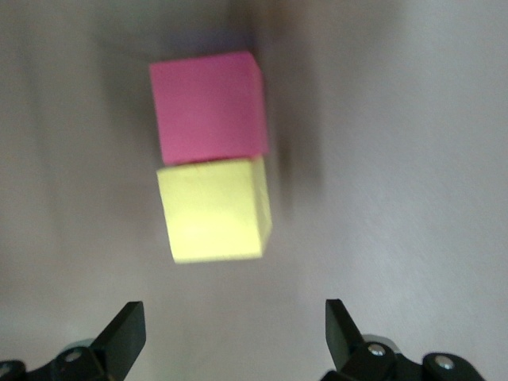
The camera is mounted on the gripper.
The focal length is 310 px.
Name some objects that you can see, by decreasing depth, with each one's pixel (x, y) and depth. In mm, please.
- yellow cube: [214, 210]; 183 mm
- pink cube: [207, 108]; 176 mm

